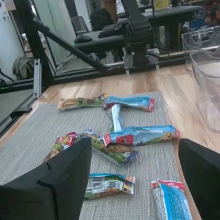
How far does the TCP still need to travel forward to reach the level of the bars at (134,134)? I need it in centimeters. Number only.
20.5
